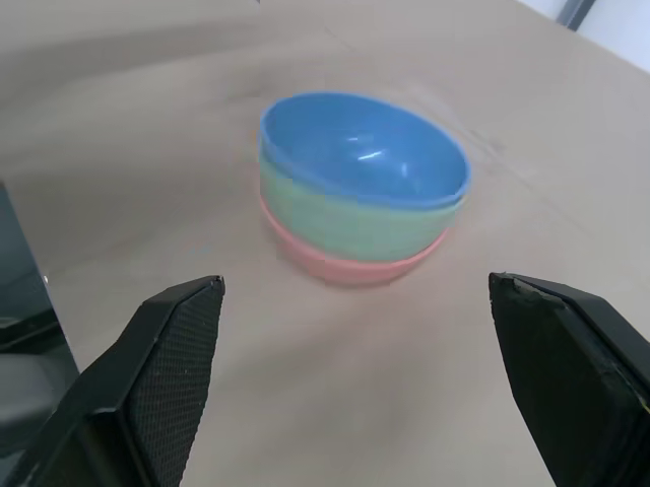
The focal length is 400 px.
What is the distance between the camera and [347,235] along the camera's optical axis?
0.24m

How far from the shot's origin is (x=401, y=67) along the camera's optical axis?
48.9cm

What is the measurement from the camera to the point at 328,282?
0.914ft

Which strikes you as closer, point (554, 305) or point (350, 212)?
point (554, 305)

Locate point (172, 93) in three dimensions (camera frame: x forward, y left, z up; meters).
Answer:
(0.387, 0.143, 0.145)

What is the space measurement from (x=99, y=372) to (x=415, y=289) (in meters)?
0.24

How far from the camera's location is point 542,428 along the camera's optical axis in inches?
2.97

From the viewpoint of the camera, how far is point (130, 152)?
1.089 feet

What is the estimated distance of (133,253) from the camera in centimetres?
27.8

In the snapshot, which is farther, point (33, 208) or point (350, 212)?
point (33, 208)

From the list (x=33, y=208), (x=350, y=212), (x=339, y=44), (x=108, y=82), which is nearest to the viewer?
(x=350, y=212)

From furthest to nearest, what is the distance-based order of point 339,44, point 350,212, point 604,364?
point 339,44
point 350,212
point 604,364

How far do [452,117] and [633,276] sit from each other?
23.1 cm

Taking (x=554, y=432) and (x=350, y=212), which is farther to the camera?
(x=350, y=212)

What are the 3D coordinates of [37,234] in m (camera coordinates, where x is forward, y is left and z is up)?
(0.276, 0.197, 0.006)

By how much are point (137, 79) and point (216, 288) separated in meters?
0.38

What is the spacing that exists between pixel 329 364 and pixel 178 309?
0.602 feet

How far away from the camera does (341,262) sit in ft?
0.83

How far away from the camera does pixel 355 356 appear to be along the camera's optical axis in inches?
9.82

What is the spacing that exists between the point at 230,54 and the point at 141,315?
1.440 feet

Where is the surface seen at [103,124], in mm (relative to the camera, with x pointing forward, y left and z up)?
(347, 189, 104)

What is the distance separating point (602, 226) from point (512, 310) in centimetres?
36.5

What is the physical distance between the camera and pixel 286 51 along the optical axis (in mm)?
469
